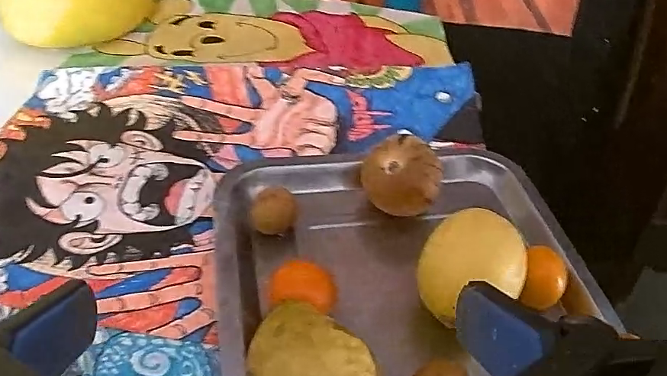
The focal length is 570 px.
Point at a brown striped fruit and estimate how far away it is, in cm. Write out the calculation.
Location: (402, 184)
Edge pixels: (373, 206), (431, 148)
Size in the image = √((431 - 373)² + (206 - 148)²) = 82 px
True size ≈ 4.9 cm
Distance from the camera = focal length · true size / size in the image = 570 · 4.9 / 82 = 34.1 cm
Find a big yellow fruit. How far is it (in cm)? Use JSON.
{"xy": [472, 260], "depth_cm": 24.6}
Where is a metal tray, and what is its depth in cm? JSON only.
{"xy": [510, 174], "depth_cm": 35.6}
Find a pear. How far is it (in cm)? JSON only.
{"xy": [312, 375], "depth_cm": 19.3}
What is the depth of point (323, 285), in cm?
26.3
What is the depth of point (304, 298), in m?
0.258
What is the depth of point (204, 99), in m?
0.445
